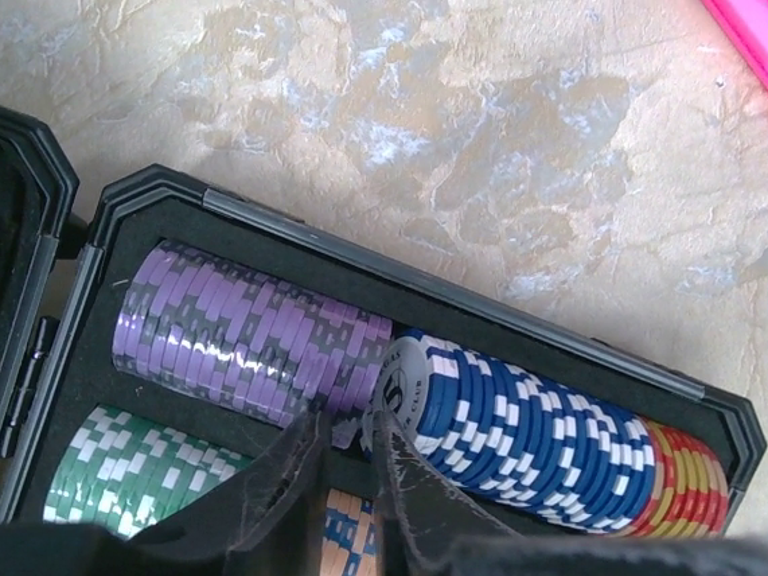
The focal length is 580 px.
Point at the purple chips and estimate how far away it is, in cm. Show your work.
Location: (232, 335)
Edge pixels: (123, 297), (371, 387)
Apparent size = √((371 − 123)² + (387 − 297)²) = 264 px
Actual size ≈ 6.7 cm
Depth = focal length × actual size ÷ apparent size = 580 × 6.7 ÷ 264 = 14.7 cm
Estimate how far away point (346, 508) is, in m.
0.164
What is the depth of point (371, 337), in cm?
15.5
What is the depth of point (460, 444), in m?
0.156
